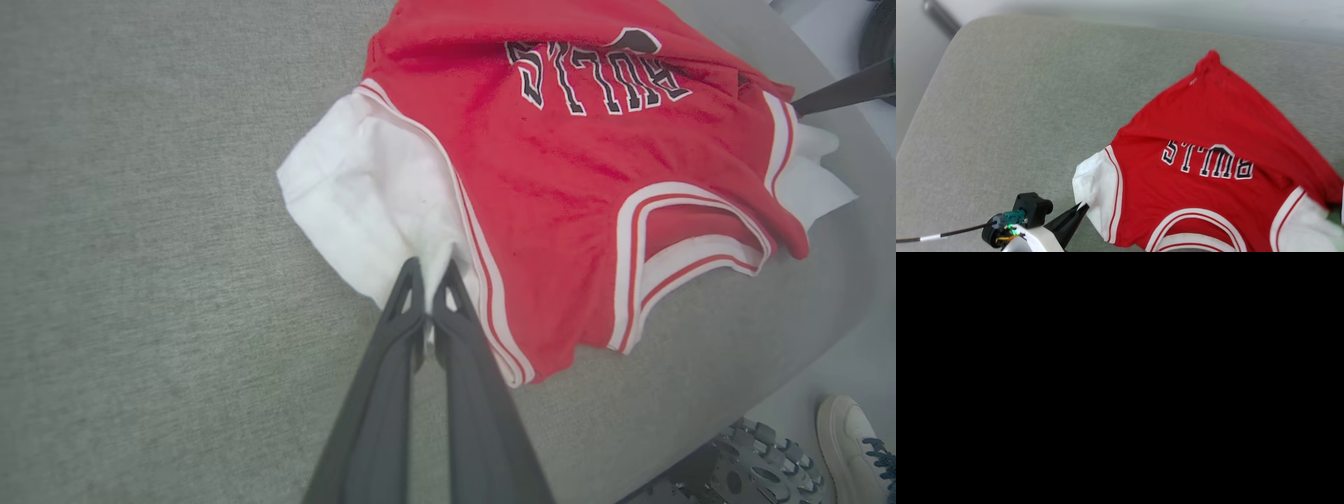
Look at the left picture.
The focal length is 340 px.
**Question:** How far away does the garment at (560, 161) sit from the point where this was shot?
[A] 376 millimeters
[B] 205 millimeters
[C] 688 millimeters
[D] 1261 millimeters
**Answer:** B

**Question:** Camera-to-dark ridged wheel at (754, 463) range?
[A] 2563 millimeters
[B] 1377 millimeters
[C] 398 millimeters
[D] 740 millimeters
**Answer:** C

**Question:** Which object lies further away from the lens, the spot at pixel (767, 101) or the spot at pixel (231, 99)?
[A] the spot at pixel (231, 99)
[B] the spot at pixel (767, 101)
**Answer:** B

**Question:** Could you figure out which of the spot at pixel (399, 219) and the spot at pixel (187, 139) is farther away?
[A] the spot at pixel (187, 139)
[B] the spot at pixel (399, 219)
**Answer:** A

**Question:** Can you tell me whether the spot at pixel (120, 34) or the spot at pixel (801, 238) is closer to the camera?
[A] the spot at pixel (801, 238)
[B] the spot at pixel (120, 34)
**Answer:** B

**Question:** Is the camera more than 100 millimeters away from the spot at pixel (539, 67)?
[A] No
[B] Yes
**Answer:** B

